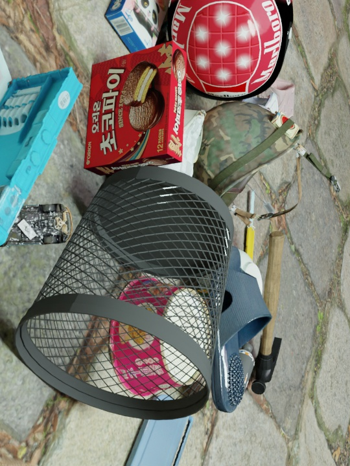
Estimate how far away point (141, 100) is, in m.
0.774
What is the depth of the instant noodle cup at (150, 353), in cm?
86.7
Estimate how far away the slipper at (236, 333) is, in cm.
93.2
